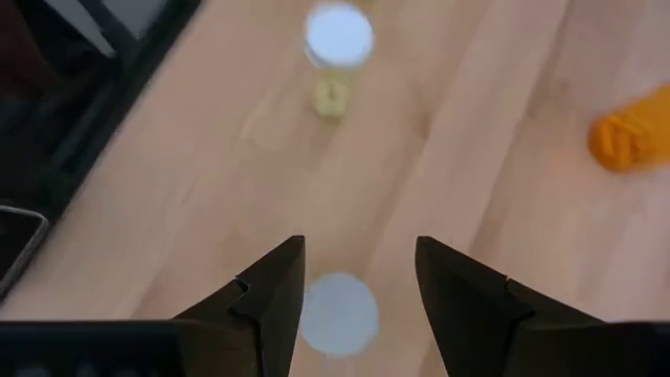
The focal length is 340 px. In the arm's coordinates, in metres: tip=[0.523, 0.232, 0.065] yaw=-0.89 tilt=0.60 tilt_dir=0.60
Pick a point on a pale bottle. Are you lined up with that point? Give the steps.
Pale bottle: pixel (339, 38)
Spot straight below the gripper: (348, 257)
Error right in the picture ≈ -0.008 m
Error up in the picture ≈ 0.080 m
Picture right, in the arm's axes = (cos(yaw), sin(yaw)) = (cos(-0.89), sin(-0.89)) = (0.629, -0.777)
Picture up, in the arm's axes = (-sin(yaw), cos(yaw)) = (0.777, 0.629)
Move = error right × picture right + error up × picture up = -0.008 × (0.629, -0.777) + 0.080 × (0.777, 0.629) = (0.057, 0.057) m
Goal = tip + move = (0.523, 0.232) + (0.057, 0.057) = (0.580, 0.289) m
Length of the move = √(0.057² + 0.057²) = 0.081 m
Lined up (within 0.02 m)? 0.081 ≥ 0.02, so no
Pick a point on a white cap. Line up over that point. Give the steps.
White cap: pixel (334, 312)
Spot straight below the gripper: (348, 257)
Error right in the picture ≈ -0.010 m
Error up in the picture ≈ -0.020 m
Picture right, in the arm's axes = (cos(yaw), sin(yaw)) = (cos(-0.89), sin(-0.89)) = (0.629, -0.777)
Picture up, in the arm's axes = (-sin(yaw), cos(yaw)) = (0.777, 0.629)
Move = error right × picture right + error up × picture up = -0.010 × (0.629, -0.777) + (-0.020) × (0.777, 0.629) = (-0.022, -0.005) m
Goal = tip + move = (0.523, 0.232) + (-0.022, -0.005) = (0.501, 0.227) m
Length of the move = √((-0.022)² + (-0.005)²) = 0.023 m
Lined up already (within 0.02 m)? 0.023 ≥ 0.02, so no
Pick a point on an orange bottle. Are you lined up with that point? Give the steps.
Orange bottle: pixel (628, 136)
Spot straight below the gripper: (348, 257)
Error right in the picture ≈ 0.155 m
Error up in the picture ≈ 0.065 m
Picture right, in the arm's axes = (cos(yaw), sin(yaw)) = (cos(-0.89), sin(-0.89)) = (0.629, -0.777)
Picture up, in the arm's axes = (-sin(yaw), cos(yaw)) = (0.777, 0.629)
Move = error right × picture right + error up × picture up = 0.155 × (0.629, -0.777) + 0.065 × (0.777, 0.629) = (0.148, -0.080) m
Goal = tip + move = (0.523, 0.232) + (0.148, -0.080) = (0.671, 0.152) m
Length of the move = √(0.148² + (-0.080)²) = 0.168 m
Lined up (within 0.02 m)? 0.168 ≥ 0.02, so no
